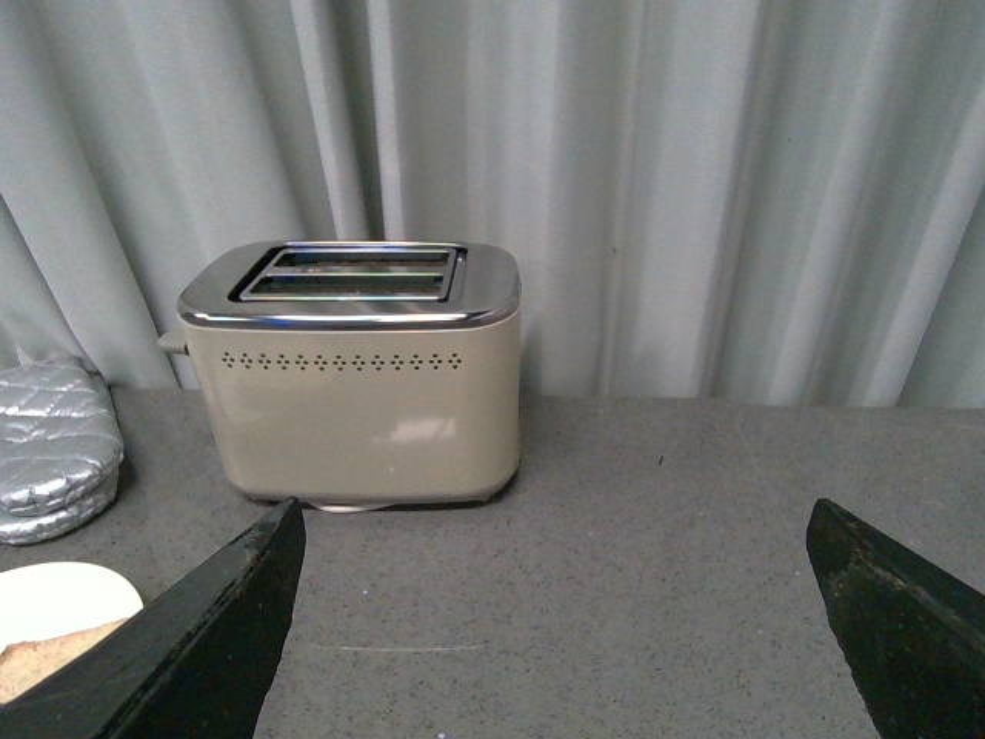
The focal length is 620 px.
Moving the toaster seen at [357, 362] toward the silver quilted oven mitt seen at [59, 431]: is that a move to the left or to the right in this view? left
Where the bread seen at [28, 662] currently is, that's where the toaster seen at [357, 362] should go; what's the move in the camera's left/right, up/down and forward/back directions? Use m. Use signs: + is left and down and forward. 0.204, 0.194, -0.040
Do you think the toaster seen at [357, 362] is too wide for the gripper fingers if they open to 0.43 metres? Yes or no? no
Which way in the image, up or down, should the robot move the silver quilted oven mitt seen at [59, 431] to put it at the bread seen at [28, 662]? down
